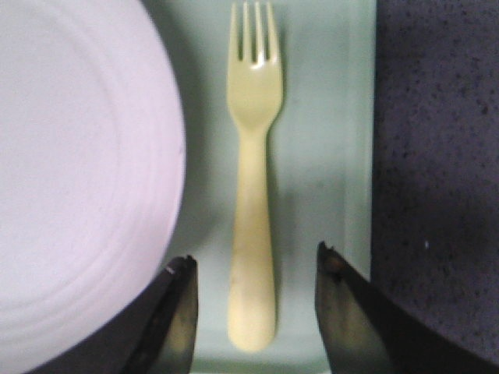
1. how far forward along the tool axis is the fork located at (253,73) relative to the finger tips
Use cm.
About 8 cm.
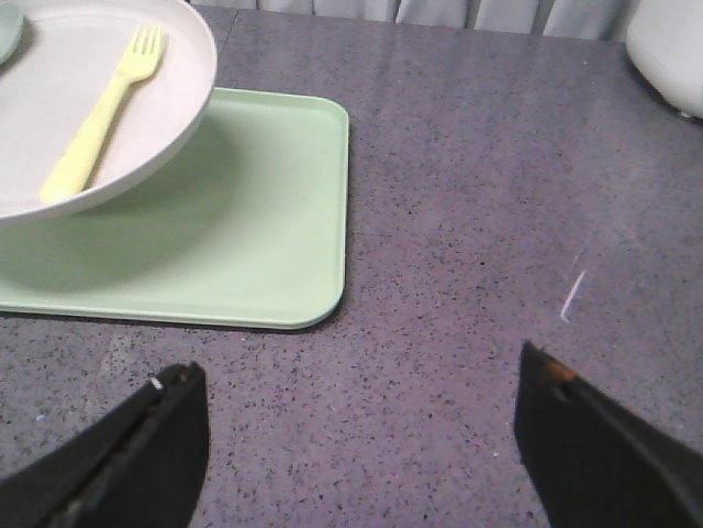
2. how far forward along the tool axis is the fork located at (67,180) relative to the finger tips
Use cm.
About 22 cm.
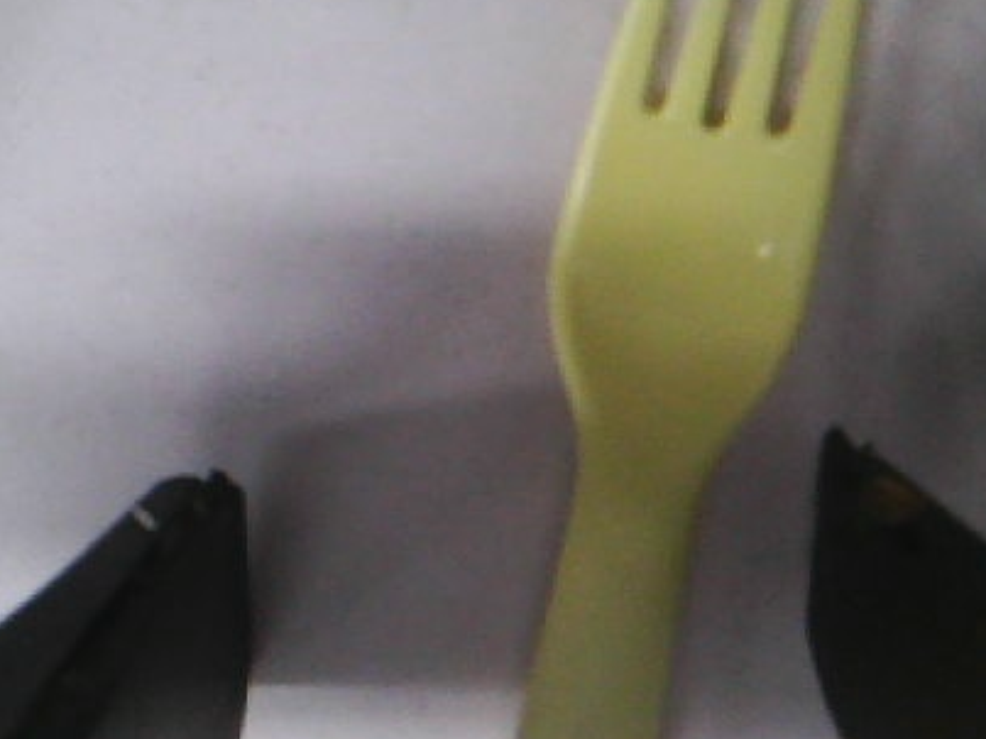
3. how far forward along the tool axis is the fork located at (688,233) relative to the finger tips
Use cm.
About 1 cm.
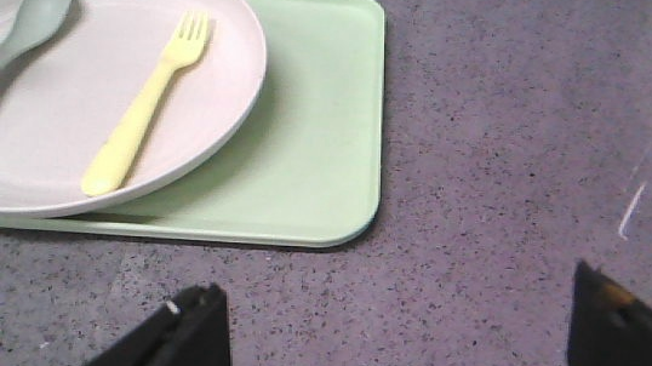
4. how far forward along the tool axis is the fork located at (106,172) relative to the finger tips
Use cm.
About 23 cm.
